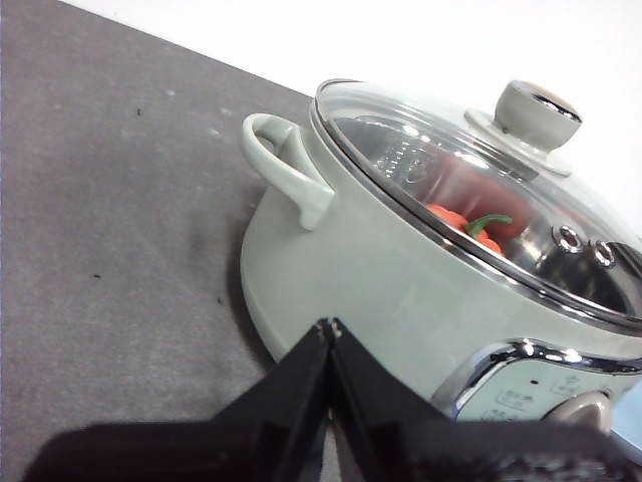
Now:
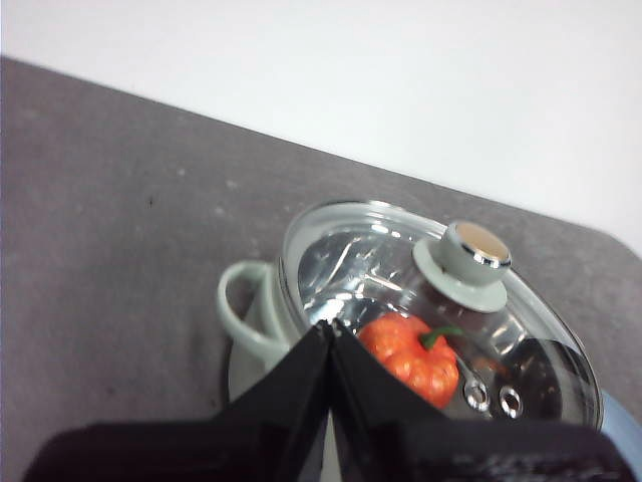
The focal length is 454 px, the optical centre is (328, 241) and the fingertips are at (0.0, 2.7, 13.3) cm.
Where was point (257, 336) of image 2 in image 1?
[295, 171]
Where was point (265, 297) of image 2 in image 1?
[297, 147]
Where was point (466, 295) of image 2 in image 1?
[533, 154]
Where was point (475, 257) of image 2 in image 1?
[548, 105]
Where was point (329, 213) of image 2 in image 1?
[359, 95]
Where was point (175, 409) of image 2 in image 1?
[175, 303]
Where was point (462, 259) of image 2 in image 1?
[532, 108]
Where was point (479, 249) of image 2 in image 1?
[551, 99]
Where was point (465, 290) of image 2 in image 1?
[531, 150]
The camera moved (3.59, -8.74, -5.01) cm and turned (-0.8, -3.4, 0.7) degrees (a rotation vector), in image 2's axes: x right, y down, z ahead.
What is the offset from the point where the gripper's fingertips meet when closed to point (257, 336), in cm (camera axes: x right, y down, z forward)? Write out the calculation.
Match in image 1: (295, 171)
Lens distortion: small
With the camera's turn undone = (295, 171) rotated by (0.8, 3.4, -0.7) degrees = (321, 165)
Disparity in y = 165 - 336 = -171 px
Pixels from centre = 165 - 241 = -76 px
Depth = (focal length * move down - pixels from centre * move ahead) / disparity = (454 * (-8.74) - (-76) * (-5.01)) / (-171) = (-3967.96 - 380.76) / (-171) = -4348.72 / (-171) = 25.4 cm
Right of the camera = (x - centre x) * depth / focal length = (257 - 328) * 25.4 / 454 = -4.0 cm
Down from the camera = (y - centre y) * depth / focal length = (336 - 241) * 25.4 / 454 = 5.3 cm
Offset = (right, down, depth) - fingertips = (-4.0, 5.3, 25.4) - (0.0, 2.7, 13.3) = (-4.0, 2.6, 12.1) cm
Between the fingers? no
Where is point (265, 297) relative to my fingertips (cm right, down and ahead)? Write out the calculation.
Match in image 1: (297, 147)
Lens distortion: small
With the camera's turn undone = (297, 147) rotated by (0.8, 3.4, -0.7) degrees = (323, 141)
Disparity in y = 141 - 297 = -156 px
Pixels from centre = 141 - 241 = -100 px
Depth = (focal length * move down - pixels from centre * move ahead) / disparity = (454 * (-8.74) - (-100) * (-5.01)) / (-156) = (-3967.96 - 501) / (-156) = -4468.96 / (-156) = 28.6 cm
Right of the camera = (x - centre x) * depth / focal length = (265 - 328) * 28.6 / 454 = -4.0 cm
Down from the camera = (y - centre y) * depth / focal length = (297 - 241) * 28.6 / 454 = 3.5 cm
Offset = (right, down, depth) - fingertips = (-4.0, 3.5, 28.6) - (0.0, 2.7, 13.3) = (-4.0, 0.8, 15.3) cm
Between the fingers? no
